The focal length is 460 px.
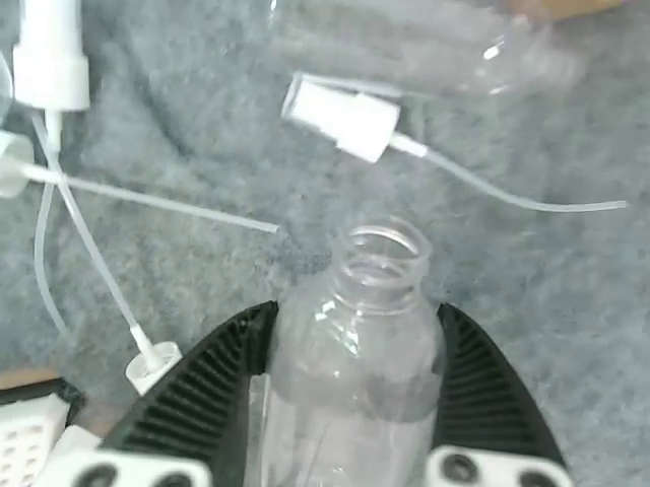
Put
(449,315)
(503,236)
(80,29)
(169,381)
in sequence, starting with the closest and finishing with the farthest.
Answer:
(169,381) < (449,315) < (80,29) < (503,236)

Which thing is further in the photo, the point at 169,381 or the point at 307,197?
the point at 307,197

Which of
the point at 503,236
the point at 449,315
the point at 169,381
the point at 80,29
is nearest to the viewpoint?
the point at 169,381

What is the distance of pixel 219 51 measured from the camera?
18.8 centimetres

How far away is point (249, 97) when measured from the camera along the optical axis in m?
0.195

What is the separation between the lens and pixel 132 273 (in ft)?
0.677

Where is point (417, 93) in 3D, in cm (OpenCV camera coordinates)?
(3.7, -6.7, 20.3)

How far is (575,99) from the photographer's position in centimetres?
21.1

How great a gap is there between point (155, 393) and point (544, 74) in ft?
0.664

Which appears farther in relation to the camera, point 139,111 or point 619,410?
point 619,410

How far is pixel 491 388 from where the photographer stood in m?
0.097

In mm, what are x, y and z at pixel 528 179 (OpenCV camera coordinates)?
(93, -31, 220)

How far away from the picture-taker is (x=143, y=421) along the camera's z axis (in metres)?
0.085

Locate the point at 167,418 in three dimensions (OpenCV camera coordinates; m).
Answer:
(-0.032, 0.033, 0.088)

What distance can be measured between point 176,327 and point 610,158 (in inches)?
8.77

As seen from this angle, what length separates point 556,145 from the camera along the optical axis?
217 millimetres

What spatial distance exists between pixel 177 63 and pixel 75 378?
152mm

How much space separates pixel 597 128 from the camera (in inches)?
8.52

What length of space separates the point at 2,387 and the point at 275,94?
0.185 metres

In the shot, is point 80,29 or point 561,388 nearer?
point 80,29

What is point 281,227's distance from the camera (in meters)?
0.211

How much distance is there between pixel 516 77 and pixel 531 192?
0.054 meters

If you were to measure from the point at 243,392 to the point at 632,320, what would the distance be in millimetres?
234
